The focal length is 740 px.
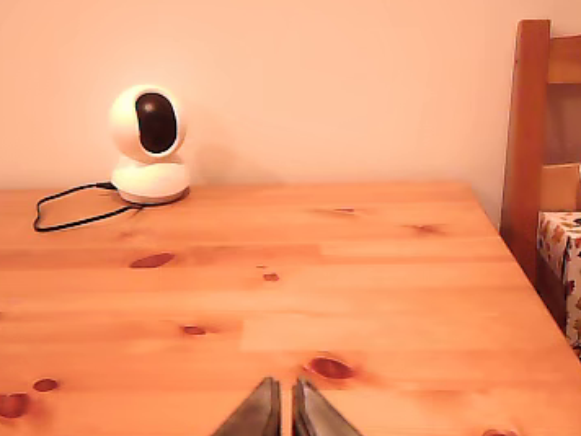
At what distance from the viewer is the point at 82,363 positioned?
45.7 centimetres

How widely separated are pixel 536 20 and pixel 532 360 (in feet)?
1.432

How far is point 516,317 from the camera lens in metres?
0.513

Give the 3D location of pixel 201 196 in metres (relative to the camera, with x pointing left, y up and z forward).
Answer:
(0.090, 0.021, 0.746)

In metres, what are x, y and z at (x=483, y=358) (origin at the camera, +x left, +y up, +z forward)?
(-0.121, -0.088, 0.465)

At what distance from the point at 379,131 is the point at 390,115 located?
2.2 cm

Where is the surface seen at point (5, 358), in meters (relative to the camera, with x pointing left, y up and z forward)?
(0.179, -0.089, 0.463)

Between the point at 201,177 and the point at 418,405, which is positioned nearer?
the point at 418,405

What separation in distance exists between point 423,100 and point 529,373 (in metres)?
0.456

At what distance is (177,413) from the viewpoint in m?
0.409

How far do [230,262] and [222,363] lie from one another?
15.2cm

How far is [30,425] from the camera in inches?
15.72

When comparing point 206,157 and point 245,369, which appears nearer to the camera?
point 245,369

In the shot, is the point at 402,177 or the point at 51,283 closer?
the point at 51,283

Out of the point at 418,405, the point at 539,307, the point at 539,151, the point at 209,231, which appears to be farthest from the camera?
the point at 539,151

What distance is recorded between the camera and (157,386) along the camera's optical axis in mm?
434

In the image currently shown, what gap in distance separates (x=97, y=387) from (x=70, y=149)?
0.493 metres

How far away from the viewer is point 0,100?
33.39 inches

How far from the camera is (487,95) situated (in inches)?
33.21

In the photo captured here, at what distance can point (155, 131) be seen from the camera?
31.06 inches

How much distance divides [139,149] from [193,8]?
165 mm

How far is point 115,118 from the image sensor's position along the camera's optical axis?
0.775 meters

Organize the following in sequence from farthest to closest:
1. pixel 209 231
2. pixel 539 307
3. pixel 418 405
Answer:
pixel 209 231
pixel 539 307
pixel 418 405
